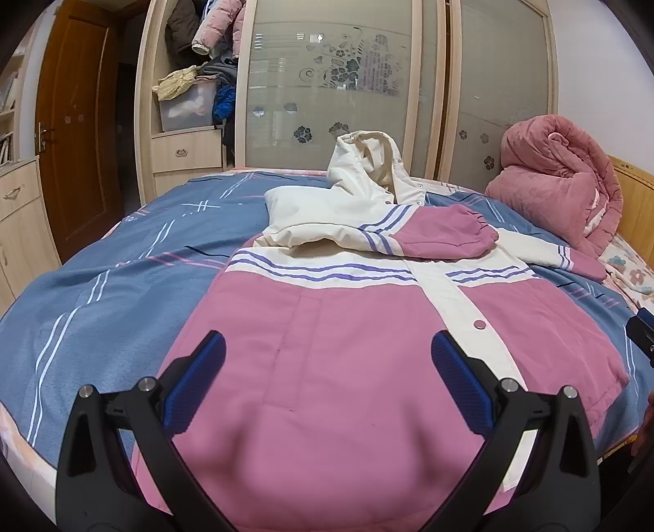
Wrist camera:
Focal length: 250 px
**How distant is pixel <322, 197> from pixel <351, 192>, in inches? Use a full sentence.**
A straight line from pixel <351, 192> to pixel <322, 197> would be 6.7 in long.

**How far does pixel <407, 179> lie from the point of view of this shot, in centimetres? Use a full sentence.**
Pixel <407, 179> appears at a camera distance of 56.4 cm.

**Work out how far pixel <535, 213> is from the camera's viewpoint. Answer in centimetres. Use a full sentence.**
Pixel <535, 213> lies at roughly 67.0 cm from the camera.

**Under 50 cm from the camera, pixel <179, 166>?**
No.

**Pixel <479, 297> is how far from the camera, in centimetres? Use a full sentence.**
Pixel <479, 297> sits 28.1 cm from the camera.

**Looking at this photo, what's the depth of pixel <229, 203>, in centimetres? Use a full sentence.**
Pixel <229, 203> has a depth from the camera of 52.8 cm.

